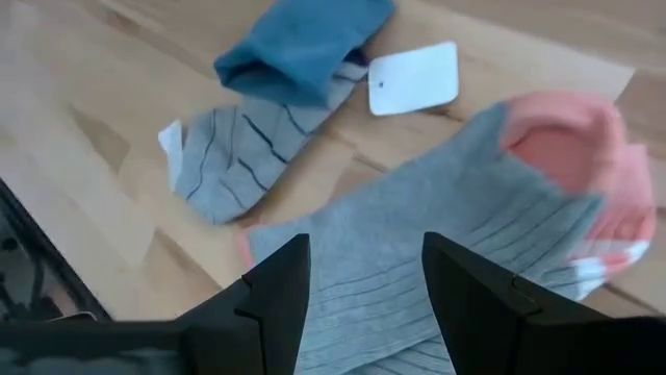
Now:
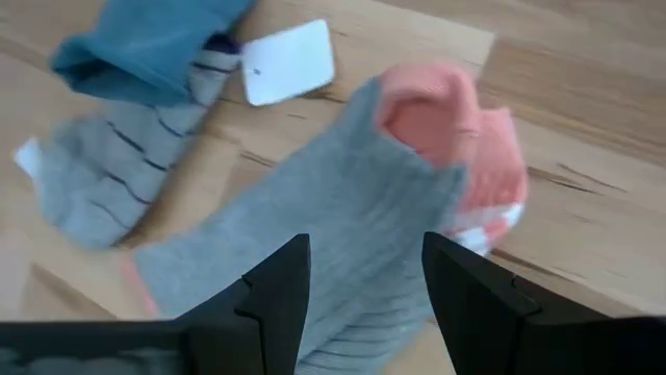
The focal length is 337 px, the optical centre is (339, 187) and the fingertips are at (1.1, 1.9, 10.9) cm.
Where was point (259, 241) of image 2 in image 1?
[363, 238]
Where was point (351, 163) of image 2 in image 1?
[466, 178]
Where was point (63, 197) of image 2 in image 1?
[199, 175]
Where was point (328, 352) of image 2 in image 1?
[420, 352]
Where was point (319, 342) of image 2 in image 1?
[414, 341]
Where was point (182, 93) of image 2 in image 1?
[323, 98]
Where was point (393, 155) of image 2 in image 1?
[518, 177]
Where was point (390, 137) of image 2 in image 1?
[517, 159]
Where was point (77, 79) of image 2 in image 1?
[229, 77]
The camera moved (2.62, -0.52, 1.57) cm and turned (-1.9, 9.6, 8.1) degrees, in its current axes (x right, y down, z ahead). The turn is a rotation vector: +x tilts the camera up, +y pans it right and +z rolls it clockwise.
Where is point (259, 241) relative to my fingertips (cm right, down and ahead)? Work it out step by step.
Match in image 1: (363, 238)
Lens distortion: small
Corrected for the turn = (363, 238) rotated by (1.9, -9.6, -8.1) degrees = (313, 227)
Parallax in x = 313 - 259 = 54 px
Pixels from centre = 313 - 339 = -26 px
Depth = (focal length * move right - pixels from centre * move ahead) / parallax = (337 * 2.62 - (-26) * 1.57) / 54 = (882.94 - (-40.82)) / 54 = 923.76 / 54 = 17.1 cm
Right of the camera = (x - centre x) * depth / focal length = (259 - 339) * 17.1 / 337 = -4.1 cm
Down from the camera = (y - centre y) * depth / focal length = (241 - 187) * 17.1 / 337 = 2.7 cm
From the fingertips = (right, down, depth) - fingertips = (-4.1, 2.7, 17.1) - (1.1, 1.9, 10.9) = (-5.2, 0.8, 6.2) cm
Would closing now pinch that exact spot? no
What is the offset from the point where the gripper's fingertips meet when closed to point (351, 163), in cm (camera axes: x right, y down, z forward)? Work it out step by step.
Match in image 1: (466, 178)
Lens distortion: small
Corrected for the turn = (466, 178) rotated by (1.9, -9.6, -8.1) degrees = (402, 154)
Parallax in x = 402 - 351 = 51 px
Pixels from centre = 402 - 339 = 63 px
Depth = (focal length * move right - pixels from centre * move ahead) / parallax = (337 * 2.62 - 63 * 1.57) / 51 = (882.94 - 98.91) / 51 = 784.03 / 51 = 15.4 cm
Right of the camera = (x - centre x) * depth / focal length = (351 - 339) * 15.4 / 337 = 0.5 cm
Down from the camera = (y - centre y) * depth / focal length = (163 - 187) * 15.4 / 337 = -1.1 cm
From the fingertips = (right, down, depth) - fingertips = (0.5, -1.1, 15.4) - (1.1, 1.9, 10.9) = (-0.6, -3.0, 4.5) cm
Would closing now pinch that exact spot? no
